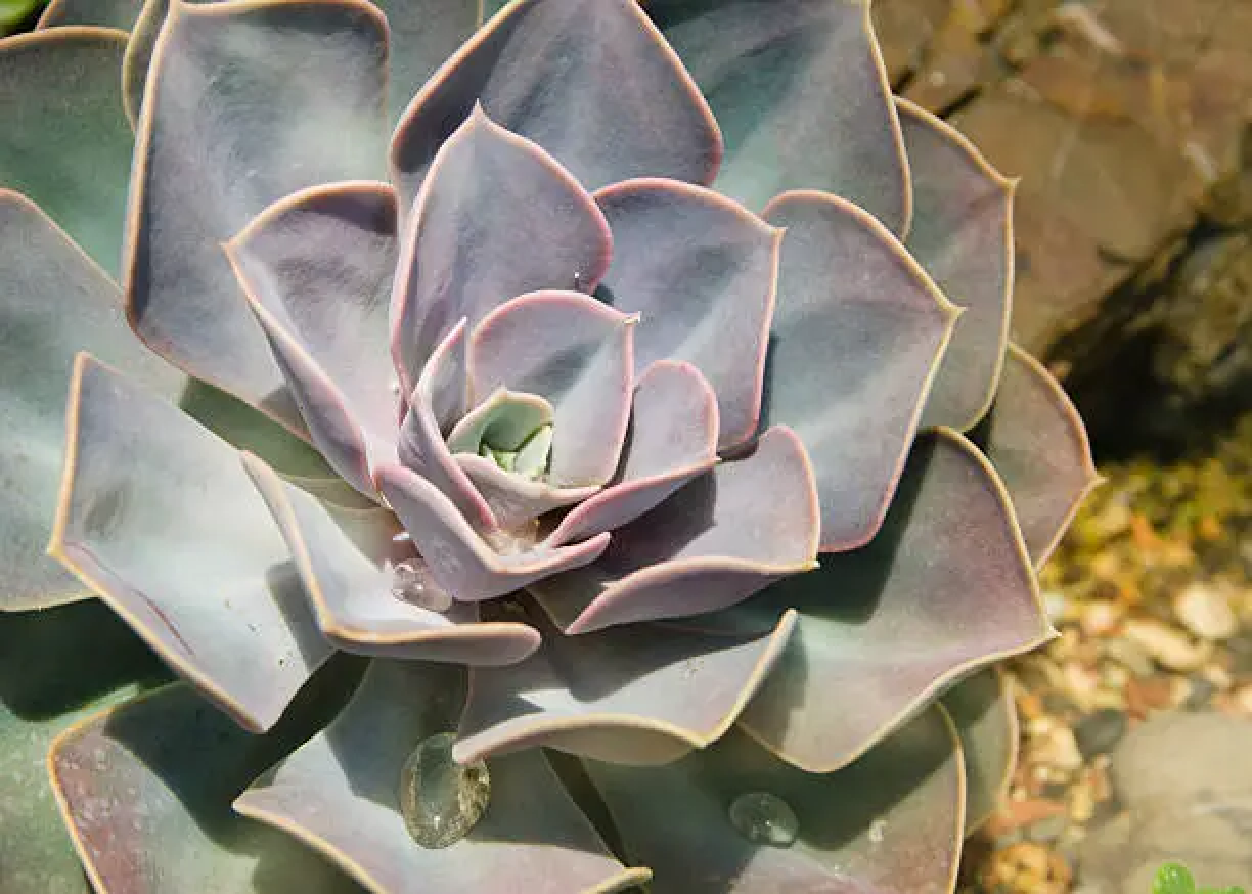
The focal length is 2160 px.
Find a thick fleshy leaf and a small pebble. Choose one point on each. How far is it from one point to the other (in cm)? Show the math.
Thick fleshy leaf: pixel (181, 547), depth ≈ 25.6 cm
Small pebble: pixel (1167, 645), depth ≈ 40.9 cm
Difference across the image ≈ 15.7 cm
Depth difference = 40.9 - 25.6 = 15.3 cm
Straight-line distance = √(difference across the image² + depth difference²) = √(15.7² + 15.3²) = 21.9 cm
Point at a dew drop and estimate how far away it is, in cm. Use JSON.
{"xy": [442, 792], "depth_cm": 26.0}
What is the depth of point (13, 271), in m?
0.261
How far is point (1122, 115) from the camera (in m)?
0.381
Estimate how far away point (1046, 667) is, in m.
0.402
